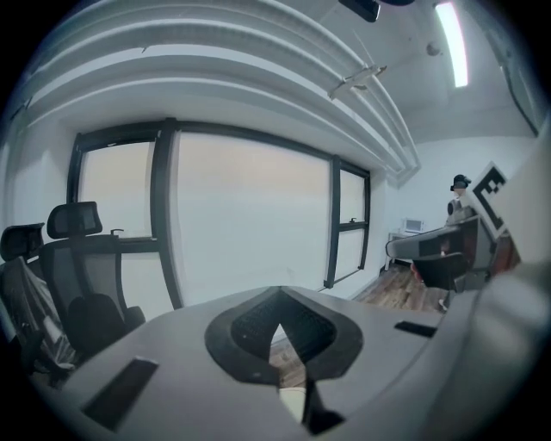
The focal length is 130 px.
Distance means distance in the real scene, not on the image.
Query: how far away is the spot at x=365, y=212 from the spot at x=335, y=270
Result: 1113 mm
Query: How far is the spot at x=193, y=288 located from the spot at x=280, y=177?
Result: 1246 mm
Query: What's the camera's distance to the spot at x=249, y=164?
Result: 1048 mm
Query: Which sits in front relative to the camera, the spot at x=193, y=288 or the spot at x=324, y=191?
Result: The spot at x=193, y=288
